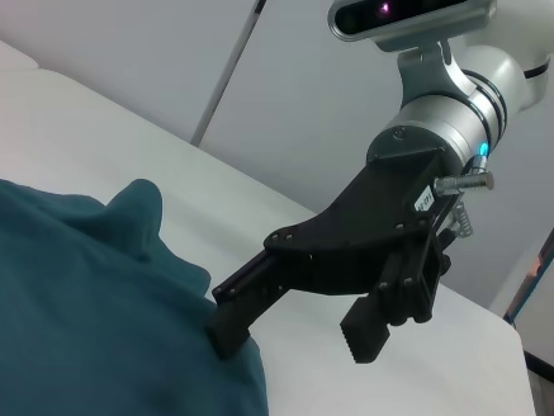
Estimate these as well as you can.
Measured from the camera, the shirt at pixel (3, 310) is 41 centimetres away.
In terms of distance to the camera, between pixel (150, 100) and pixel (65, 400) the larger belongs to pixel (150, 100).
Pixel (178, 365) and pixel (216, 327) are 10 centimetres apart.
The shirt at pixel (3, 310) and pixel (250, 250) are 26 centimetres apart.
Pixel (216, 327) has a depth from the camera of 35 centimetres.
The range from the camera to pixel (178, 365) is 44 centimetres.
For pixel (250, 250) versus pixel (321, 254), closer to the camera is pixel (321, 254).
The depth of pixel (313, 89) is 81 centimetres.
